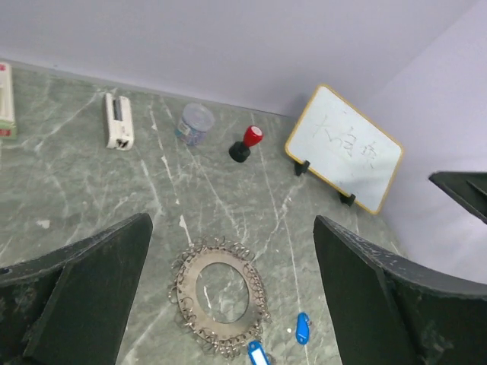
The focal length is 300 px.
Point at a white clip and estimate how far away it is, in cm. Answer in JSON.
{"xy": [119, 131], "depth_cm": 45.2}
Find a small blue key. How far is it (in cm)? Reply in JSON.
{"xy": [303, 319], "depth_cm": 46.6}
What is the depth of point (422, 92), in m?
0.795
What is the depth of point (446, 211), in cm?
73.3
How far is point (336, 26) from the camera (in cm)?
64.3
